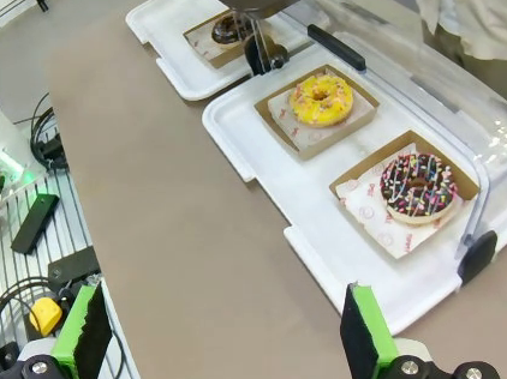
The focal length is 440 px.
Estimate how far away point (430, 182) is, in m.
0.466
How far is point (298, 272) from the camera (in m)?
0.506
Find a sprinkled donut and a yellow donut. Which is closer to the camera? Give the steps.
Sprinkled donut: pixel (418, 188), depth ≈ 46.8 cm
Yellow donut: pixel (322, 98), depth ≈ 62.4 cm
Depths: 46.8 < 62.4
Closer to the camera: sprinkled donut
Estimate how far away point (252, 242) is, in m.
0.552
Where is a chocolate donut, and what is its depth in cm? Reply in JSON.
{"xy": [232, 29], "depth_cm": 81.6}
